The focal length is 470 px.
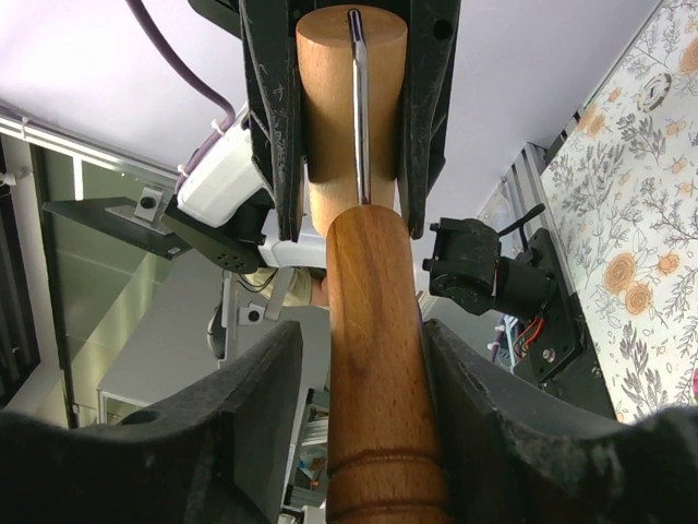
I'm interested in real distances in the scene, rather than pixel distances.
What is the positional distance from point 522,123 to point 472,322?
1.044 feet

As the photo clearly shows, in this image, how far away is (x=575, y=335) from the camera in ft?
1.50

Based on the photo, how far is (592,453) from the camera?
0.142 ft

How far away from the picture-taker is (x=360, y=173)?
17.6 centimetres

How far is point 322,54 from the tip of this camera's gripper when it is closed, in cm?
9.2

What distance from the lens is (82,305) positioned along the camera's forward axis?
3.95 m

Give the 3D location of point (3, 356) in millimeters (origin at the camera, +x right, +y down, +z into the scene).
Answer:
(-2621, 717, 3618)

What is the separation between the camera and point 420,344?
0.13 meters

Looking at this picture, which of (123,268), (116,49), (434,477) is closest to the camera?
(434,477)

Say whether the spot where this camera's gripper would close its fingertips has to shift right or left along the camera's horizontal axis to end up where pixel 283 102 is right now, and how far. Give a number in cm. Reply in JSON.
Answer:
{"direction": "left", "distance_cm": 2.8}

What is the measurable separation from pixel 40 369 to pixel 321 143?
16.154 feet

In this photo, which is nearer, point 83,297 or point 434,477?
point 434,477

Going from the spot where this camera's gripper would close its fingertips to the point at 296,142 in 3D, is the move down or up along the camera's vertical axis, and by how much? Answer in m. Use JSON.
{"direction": "up", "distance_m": 0.064}

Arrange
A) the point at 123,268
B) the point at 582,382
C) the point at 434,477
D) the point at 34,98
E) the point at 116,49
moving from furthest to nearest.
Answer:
the point at 123,268
the point at 34,98
the point at 116,49
the point at 582,382
the point at 434,477

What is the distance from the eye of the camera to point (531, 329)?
1.755 ft

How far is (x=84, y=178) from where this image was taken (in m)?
3.20

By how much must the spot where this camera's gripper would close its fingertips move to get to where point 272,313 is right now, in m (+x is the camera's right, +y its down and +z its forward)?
(-0.159, 0.085, 0.811)

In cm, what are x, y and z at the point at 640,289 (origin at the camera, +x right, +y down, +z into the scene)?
(25.5, 2.4, 40.1)

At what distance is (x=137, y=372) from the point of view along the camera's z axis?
2292mm

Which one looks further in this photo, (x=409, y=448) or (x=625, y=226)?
(x=625, y=226)

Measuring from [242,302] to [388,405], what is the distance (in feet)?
2.72

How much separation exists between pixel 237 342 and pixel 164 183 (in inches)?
12.88

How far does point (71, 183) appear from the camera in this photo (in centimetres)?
318.3

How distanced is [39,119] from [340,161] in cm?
87.9

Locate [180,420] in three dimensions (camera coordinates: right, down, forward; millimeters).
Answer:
(-25, 23, 69)

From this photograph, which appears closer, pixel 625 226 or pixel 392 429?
pixel 392 429

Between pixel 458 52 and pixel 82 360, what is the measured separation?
15.522ft
